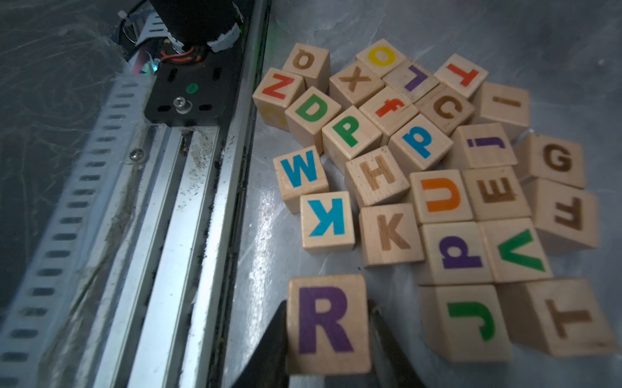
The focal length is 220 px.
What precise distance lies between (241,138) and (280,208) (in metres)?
0.067

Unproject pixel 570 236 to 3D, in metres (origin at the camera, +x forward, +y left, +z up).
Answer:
(0.113, -0.130, -0.023)

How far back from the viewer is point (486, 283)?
4.30 inches

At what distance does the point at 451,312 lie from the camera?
0.104 meters

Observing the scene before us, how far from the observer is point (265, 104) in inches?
6.27

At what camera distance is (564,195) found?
0.121 m

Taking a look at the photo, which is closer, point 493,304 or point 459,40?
point 493,304

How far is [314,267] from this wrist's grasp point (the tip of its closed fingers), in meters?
0.046

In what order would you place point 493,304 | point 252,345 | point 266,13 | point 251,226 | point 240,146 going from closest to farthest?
point 493,304
point 252,345
point 251,226
point 240,146
point 266,13

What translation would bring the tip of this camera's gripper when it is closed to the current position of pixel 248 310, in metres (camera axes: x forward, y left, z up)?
(0.038, 0.044, -0.019)

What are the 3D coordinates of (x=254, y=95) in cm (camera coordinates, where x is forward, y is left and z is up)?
(15.9, 4.7, 6.4)

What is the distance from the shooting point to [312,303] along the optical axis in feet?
0.250

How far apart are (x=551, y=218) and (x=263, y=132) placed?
7.57 inches

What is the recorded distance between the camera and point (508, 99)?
14.6 centimetres

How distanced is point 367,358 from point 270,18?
0.931 ft

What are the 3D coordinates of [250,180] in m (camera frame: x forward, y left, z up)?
(0.166, 0.053, 0.007)

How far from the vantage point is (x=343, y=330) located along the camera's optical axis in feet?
0.239

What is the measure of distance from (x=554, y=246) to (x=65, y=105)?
378mm

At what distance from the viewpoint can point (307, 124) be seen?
0.148 meters

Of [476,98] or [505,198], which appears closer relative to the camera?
[505,198]

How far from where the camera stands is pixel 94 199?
6.34 inches

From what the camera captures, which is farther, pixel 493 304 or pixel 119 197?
pixel 119 197

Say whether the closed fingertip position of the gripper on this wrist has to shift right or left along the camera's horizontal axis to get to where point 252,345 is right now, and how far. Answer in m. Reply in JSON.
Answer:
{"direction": "left", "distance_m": 0.040}

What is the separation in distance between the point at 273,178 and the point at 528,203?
0.527 feet

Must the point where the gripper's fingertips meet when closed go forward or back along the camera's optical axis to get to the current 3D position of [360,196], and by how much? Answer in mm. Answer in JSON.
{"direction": "forward", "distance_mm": 33}

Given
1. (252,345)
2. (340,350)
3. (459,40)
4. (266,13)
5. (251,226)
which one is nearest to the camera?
(340,350)

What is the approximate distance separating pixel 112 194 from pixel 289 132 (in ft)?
0.457
